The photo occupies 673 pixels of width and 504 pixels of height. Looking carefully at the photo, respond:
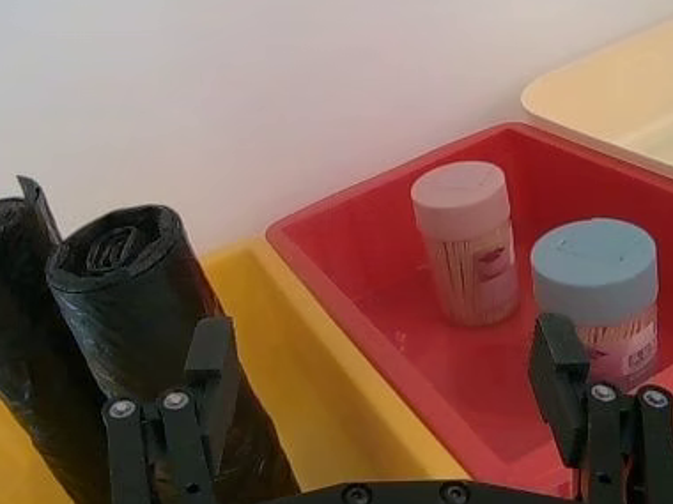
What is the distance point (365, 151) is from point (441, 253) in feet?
0.471

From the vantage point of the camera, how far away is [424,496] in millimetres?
114

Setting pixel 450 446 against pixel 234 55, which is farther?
pixel 234 55

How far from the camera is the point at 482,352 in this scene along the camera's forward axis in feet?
1.194

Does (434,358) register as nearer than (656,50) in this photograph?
Yes

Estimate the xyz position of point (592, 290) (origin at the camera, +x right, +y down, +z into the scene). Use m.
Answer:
(0.097, 0.015, 0.259)

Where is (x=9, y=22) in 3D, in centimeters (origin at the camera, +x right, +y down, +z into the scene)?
(-16.6, -11.7, 36.6)

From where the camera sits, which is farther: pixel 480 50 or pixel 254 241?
pixel 480 50

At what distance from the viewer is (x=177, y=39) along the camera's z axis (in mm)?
407

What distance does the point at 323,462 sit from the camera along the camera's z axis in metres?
0.331

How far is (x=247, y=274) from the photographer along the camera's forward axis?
0.395m

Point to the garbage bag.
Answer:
[146, 303]

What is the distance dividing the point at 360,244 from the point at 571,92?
0.196 meters

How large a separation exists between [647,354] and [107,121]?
31.0cm

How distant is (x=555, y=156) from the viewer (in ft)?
1.340

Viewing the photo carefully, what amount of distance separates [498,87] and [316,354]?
0.278 meters

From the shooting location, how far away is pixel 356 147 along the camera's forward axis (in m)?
0.477

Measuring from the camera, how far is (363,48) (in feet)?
1.493
